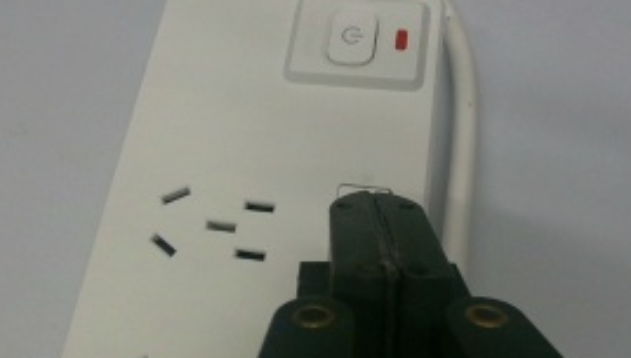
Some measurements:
Please determine how far apart the power strip at (x=217, y=158) and pixel (x=255, y=163) are. 1 centimetre
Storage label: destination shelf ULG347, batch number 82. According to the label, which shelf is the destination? The destination is shelf ULG347.
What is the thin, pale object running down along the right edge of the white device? It is a white power cable.
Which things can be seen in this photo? A power strip, a cable and a dark gripper.
How far are pixel (x=191, y=100) and pixel (x=474, y=116) from each other? 8 centimetres
Estimate depth: the power strip at (x=217, y=158). 14 centimetres
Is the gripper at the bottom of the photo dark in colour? Yes, it is dark.
